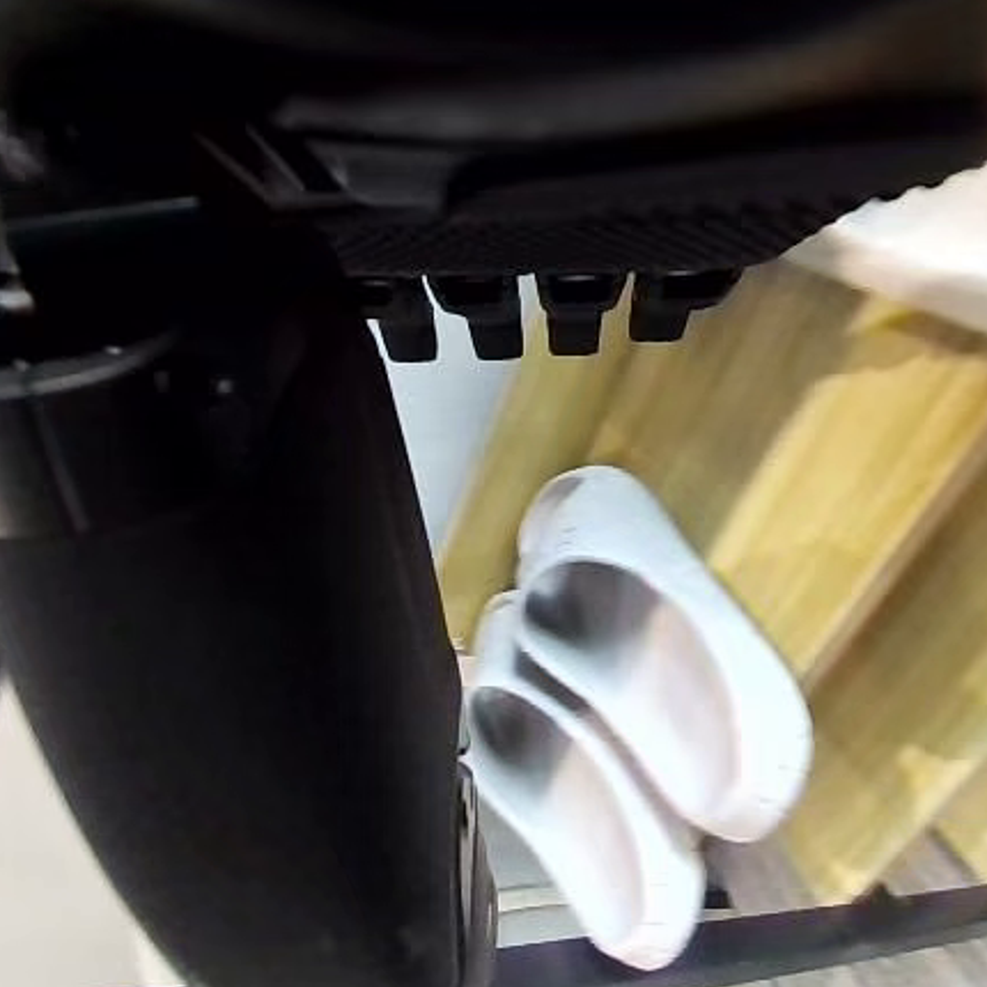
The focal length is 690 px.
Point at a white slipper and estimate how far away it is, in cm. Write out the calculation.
Pixel: (625, 861)
Endpoints: (477, 669), (684, 945)
Size in the image = sqrt((684 - 477)^2 + (945 - 669)^2) = 345 px
Physical size ≈ 15.8 cm
Distance = focal length * physical size / size in the image = 690 * 15.8 / 345 = 31.6 cm
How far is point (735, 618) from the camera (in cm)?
29.3
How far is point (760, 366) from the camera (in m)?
0.32
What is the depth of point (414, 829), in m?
0.07
